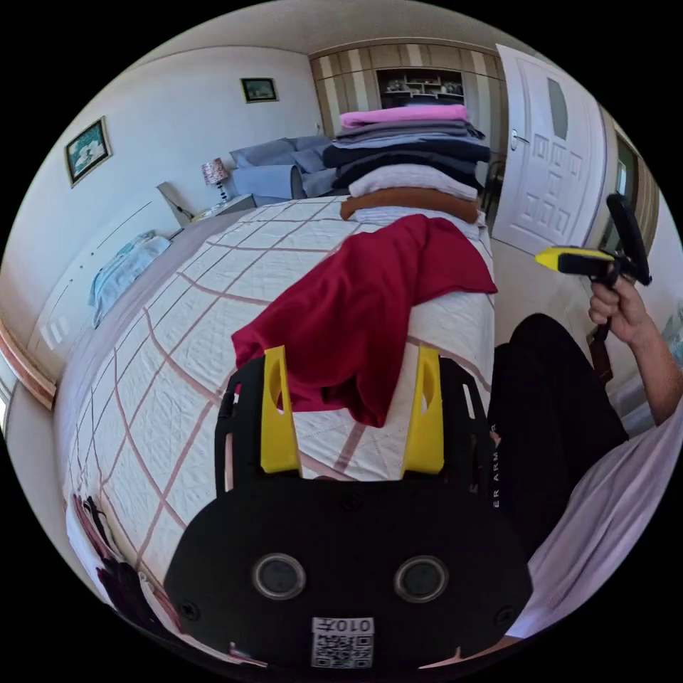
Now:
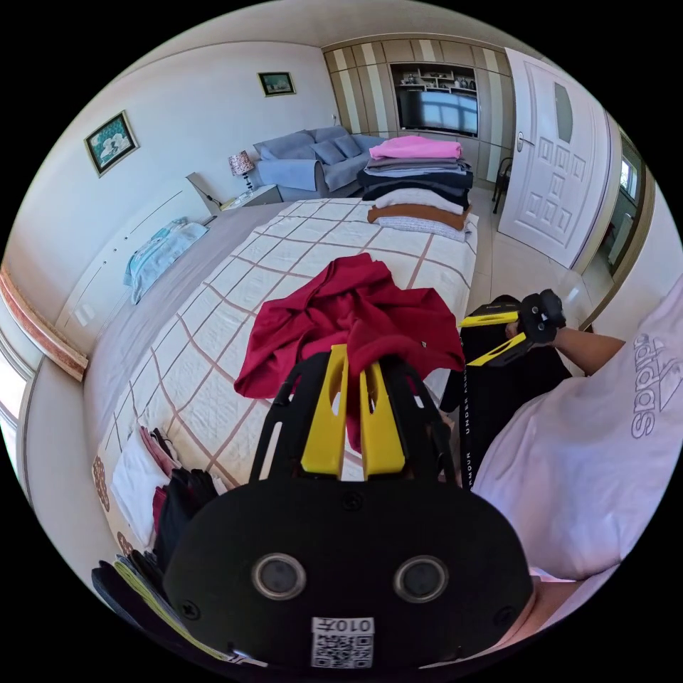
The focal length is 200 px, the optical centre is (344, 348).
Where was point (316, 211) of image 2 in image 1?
[280, 213]
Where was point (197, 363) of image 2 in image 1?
[116, 423]
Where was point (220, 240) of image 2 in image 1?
[176, 254]
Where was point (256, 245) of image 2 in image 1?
[204, 258]
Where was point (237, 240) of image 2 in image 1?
[188, 254]
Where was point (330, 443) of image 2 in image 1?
moved
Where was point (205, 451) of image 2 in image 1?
[130, 543]
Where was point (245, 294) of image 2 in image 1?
[171, 327]
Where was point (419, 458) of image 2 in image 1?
on the gripper
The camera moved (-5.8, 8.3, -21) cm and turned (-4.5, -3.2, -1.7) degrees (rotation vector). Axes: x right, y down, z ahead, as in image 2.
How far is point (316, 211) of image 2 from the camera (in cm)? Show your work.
Same point in image 1: (280, 213)
Lens distortion: too large to triangulate
Estimated depth ≈ 81.5 cm
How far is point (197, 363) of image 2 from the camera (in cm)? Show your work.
Same point in image 1: (116, 423)
Lens distortion: too large to triangulate
Estimated depth ≈ 48.1 cm
